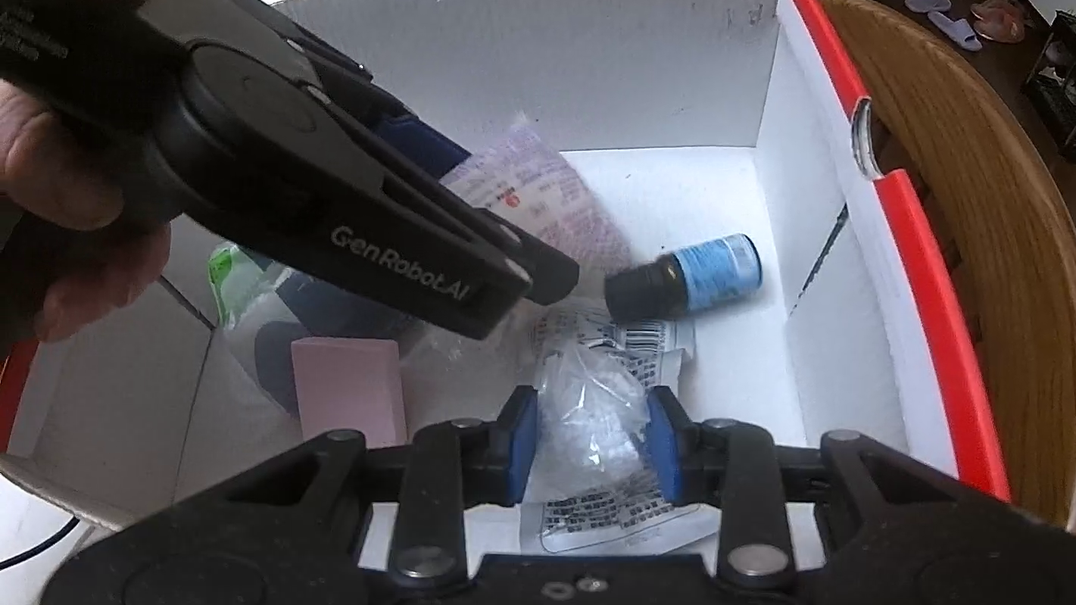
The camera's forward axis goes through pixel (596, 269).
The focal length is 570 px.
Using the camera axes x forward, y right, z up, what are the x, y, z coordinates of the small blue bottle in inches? (8.4, 1.7, -0.1)
